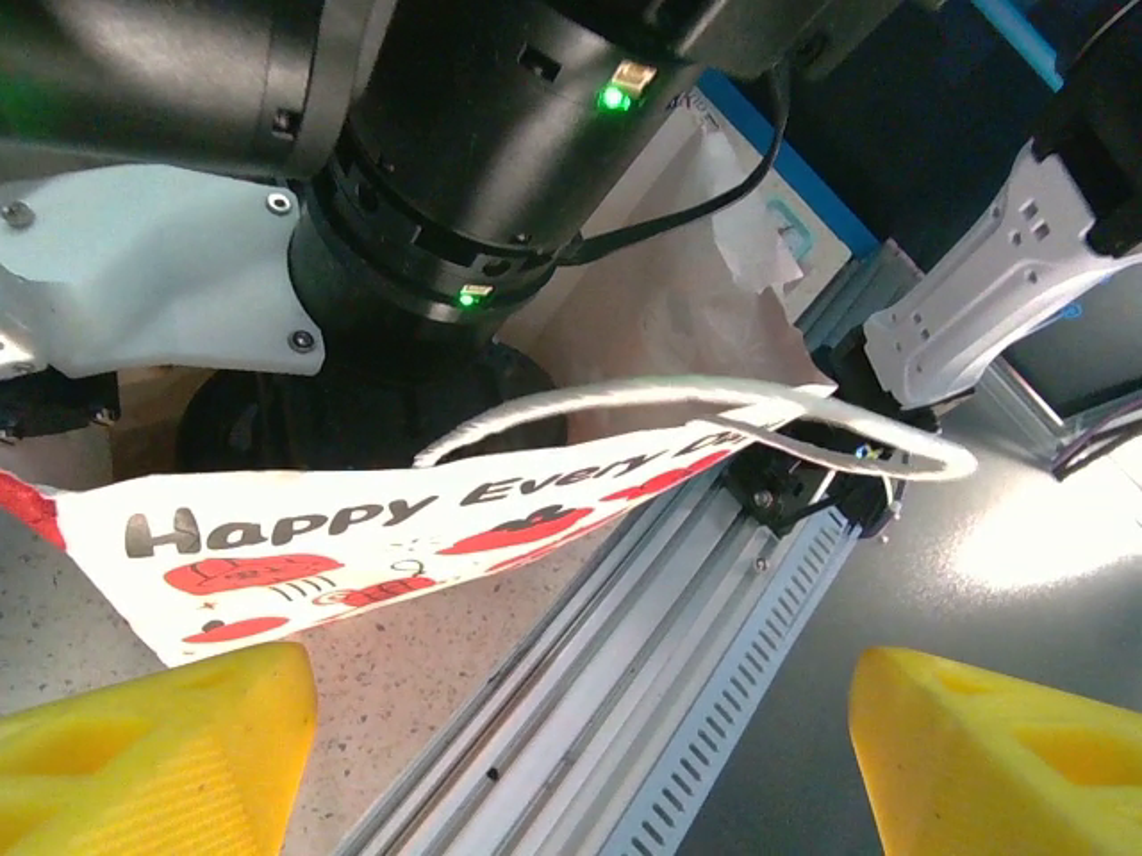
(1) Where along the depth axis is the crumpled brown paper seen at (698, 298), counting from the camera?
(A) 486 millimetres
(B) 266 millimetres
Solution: B
